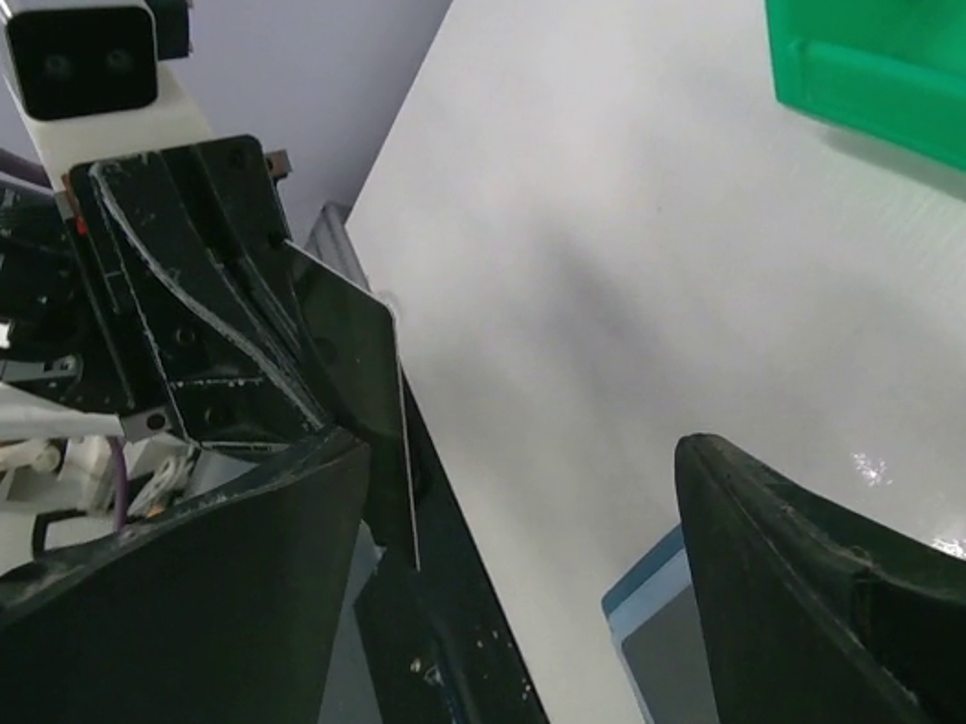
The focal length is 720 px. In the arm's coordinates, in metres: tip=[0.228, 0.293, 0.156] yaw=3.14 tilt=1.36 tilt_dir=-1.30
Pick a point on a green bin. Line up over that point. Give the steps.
Green bin: pixel (957, 39)
Where the gripper would land: (880, 506)
Gap right in the picture: about 0.057 m
Gap up in the picture: about 0.152 m
Picture right, in the arm's axes = (cos(yaw), sin(yaw)) = (cos(3.14), sin(3.14)) = (-1.000, 0.002)
Picture up, in the arm's axes = (-sin(yaw), cos(yaw)) = (-0.002, -1.000)
Move = gap right * picture right + gap up * picture up = 0.057 * (-1.000, 0.002) + 0.152 * (-0.002, -1.000) = (-0.057, -0.152) m
New position = tip + move = (0.228, 0.293) + (-0.057, -0.152) = (0.171, 0.141) m
Distance to move = sqrt((-0.057)^2 + (-0.152)^2) = 0.162 m
Lined up before moving (within 0.02 m)? 0.162 >= 0.02, so no
